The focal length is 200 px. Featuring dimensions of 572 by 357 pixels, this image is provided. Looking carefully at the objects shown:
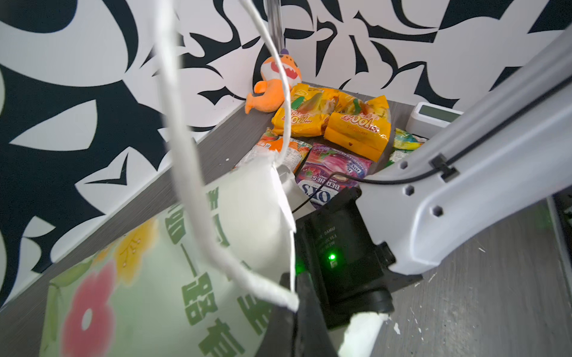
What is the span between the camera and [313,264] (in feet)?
0.551

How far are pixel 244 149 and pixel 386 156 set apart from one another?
33.4 centimetres

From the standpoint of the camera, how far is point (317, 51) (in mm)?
659

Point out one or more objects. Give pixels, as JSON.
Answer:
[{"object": "cord handle", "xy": [185, 148]}]

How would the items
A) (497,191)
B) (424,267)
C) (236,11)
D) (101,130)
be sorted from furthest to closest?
1. (236,11)
2. (101,130)
3. (424,267)
4. (497,191)

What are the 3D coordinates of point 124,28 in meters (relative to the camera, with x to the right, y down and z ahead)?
(-0.291, -0.253, 0.365)

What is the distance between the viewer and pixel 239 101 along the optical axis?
656mm

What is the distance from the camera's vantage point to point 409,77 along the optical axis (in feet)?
1.860

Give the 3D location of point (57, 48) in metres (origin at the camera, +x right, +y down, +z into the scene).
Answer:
(-0.344, -0.184, 0.310)

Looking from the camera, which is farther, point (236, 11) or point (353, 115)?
point (236, 11)

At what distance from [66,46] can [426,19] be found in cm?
72.0

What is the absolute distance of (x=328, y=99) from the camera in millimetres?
499

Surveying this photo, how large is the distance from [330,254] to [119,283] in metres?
0.144

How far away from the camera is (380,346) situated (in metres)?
0.255

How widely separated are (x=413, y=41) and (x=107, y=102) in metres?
0.710

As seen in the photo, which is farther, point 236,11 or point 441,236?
point 236,11

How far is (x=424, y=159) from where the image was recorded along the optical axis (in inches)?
4.80

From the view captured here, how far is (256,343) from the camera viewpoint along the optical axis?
0.336ft
